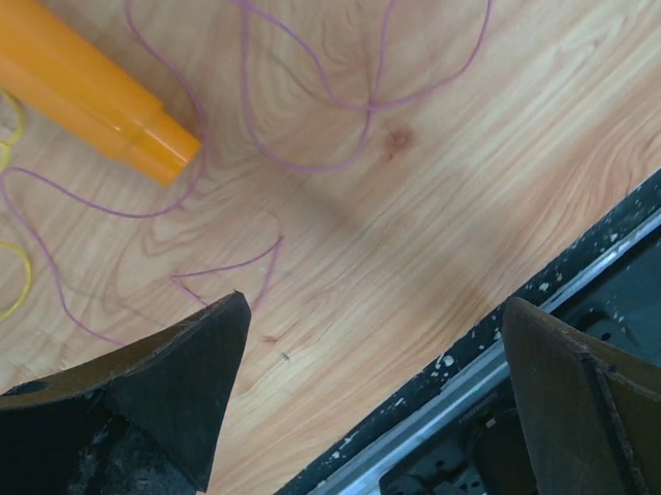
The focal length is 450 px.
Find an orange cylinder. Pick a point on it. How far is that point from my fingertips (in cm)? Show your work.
Where the fingertips would meet: pixel (373, 304), depth ≈ 14.9 cm
Orange cylinder: pixel (6, 35), depth ≈ 14.6 cm
Forward = object depth − fingertip depth = 14.6 − 14.9 = -0.3 cm
Right of the fingertips ≈ -12.1 cm
Down from the fingertips ≈ -8.9 cm
Distance = √(forward² + right² + down²) = √((-0.3)² + (-12.1)² + (-8.9)²) = 15.0 cm
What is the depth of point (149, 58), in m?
0.181
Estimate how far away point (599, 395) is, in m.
0.085
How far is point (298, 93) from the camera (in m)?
0.195
